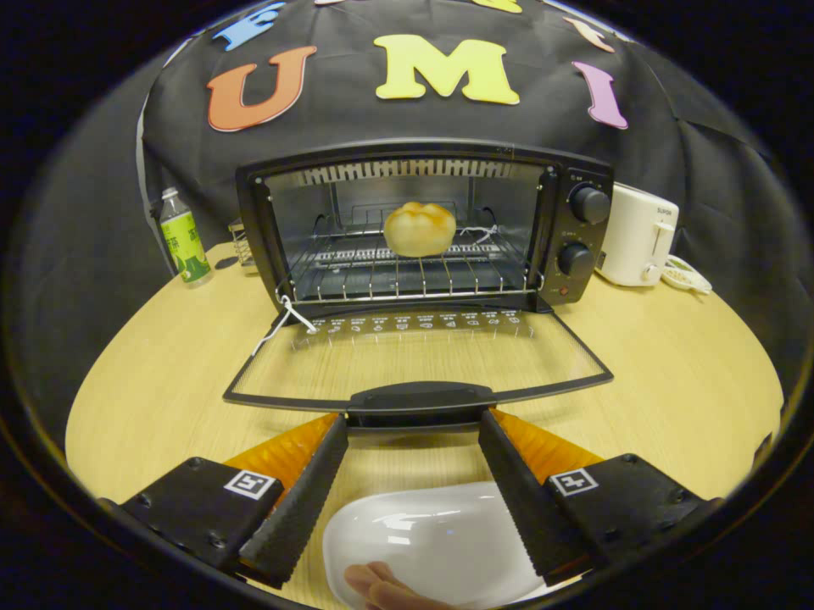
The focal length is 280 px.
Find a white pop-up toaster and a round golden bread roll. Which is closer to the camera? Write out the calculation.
White pop-up toaster: pixel (638, 240), depth ~ 27.0 cm
Round golden bread roll: pixel (419, 225), depth ~ 22.5 cm
Comparison: 22.5 < 27.0
Closer: round golden bread roll
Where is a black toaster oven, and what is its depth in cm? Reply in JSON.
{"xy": [525, 196], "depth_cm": 22.8}
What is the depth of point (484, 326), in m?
0.283
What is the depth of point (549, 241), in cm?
22.5
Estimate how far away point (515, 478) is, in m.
0.084
